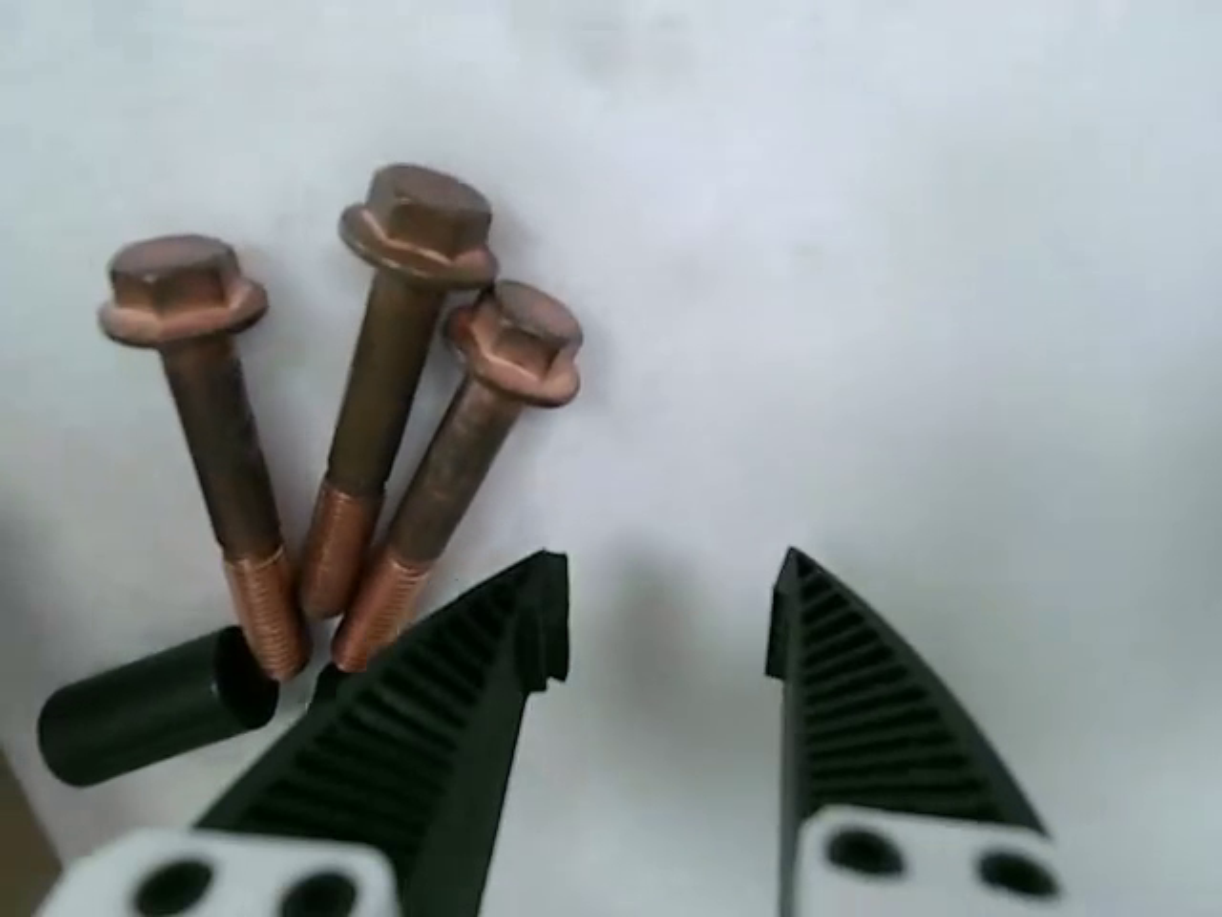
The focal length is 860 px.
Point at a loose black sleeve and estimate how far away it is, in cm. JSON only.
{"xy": [144, 705], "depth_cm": 14.5}
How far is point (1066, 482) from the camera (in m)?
0.152
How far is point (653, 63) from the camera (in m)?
0.118
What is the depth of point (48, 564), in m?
0.148
